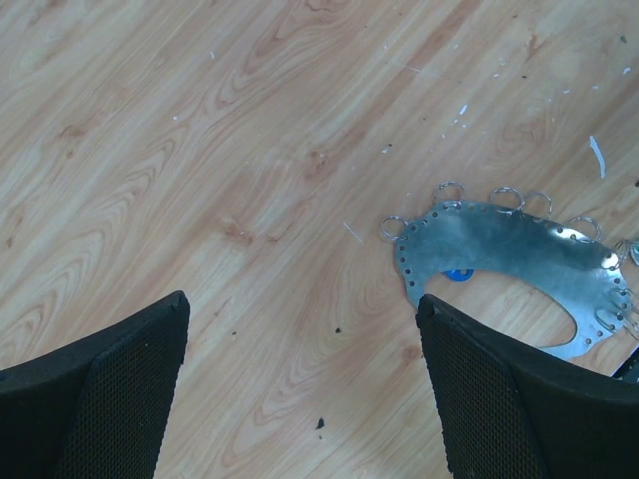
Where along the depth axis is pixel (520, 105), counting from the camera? 34.6 centimetres
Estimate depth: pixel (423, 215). 34.3 centimetres
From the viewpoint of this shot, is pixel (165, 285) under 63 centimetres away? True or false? true
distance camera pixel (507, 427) 8.5 centimetres
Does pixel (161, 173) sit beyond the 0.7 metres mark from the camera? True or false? false
